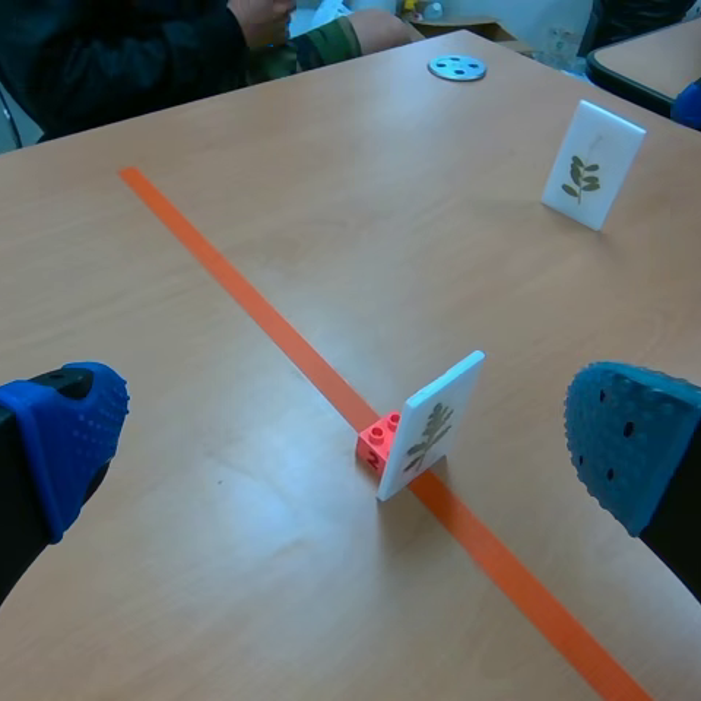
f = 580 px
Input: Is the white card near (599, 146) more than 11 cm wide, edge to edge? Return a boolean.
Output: false
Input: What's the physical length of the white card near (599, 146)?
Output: around 9.1 cm
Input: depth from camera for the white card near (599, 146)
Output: around 47.3 cm
